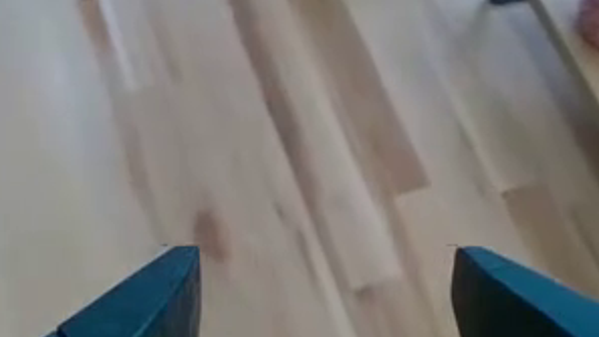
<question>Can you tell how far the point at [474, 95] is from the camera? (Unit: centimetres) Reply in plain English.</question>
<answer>The depth is 48.5 cm.</answer>
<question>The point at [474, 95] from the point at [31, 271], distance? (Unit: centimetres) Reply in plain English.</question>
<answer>32.6 cm</answer>
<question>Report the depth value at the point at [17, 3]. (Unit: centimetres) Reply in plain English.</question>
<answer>It's about 44.5 cm away.</answer>
